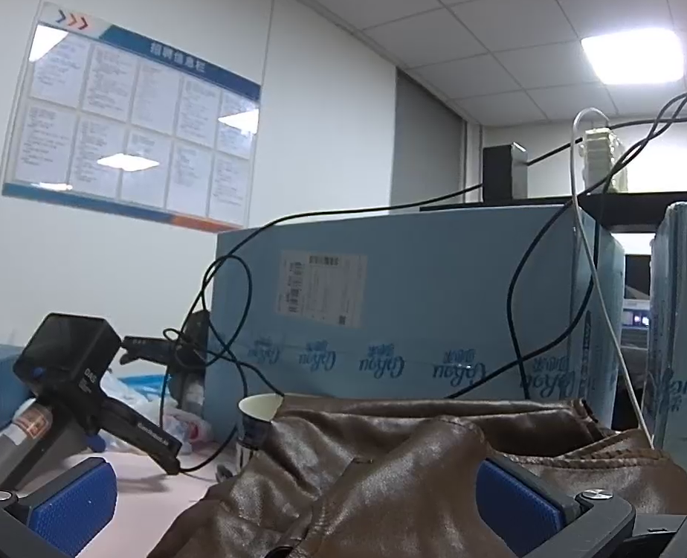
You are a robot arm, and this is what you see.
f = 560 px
**Question:** Checking: how far is the brown leather garment at (371, 484) from my camera right now, in feet?
**Answer:** approximately 0.8 feet

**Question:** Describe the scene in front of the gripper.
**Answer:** A brown leather item lies bunched up on a table, with a paper cup and a large blue box behind it. Black cables trail across the box, and another gripper-like device rests on the left. A notice board hangs on the white wall under a lit ceiling panel.

**Question:** Looking at this photo, is the point at (273, 197) farther from the camera than the point at (23, 308)?
**Answer:** yes

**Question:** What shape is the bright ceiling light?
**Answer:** Roughly rectangular

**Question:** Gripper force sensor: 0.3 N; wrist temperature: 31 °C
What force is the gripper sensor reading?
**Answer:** The gripper force sensor reads 0.3 N.

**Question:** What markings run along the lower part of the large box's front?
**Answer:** A row of repeated blue logos with lettering, printed upside down, runs along it.

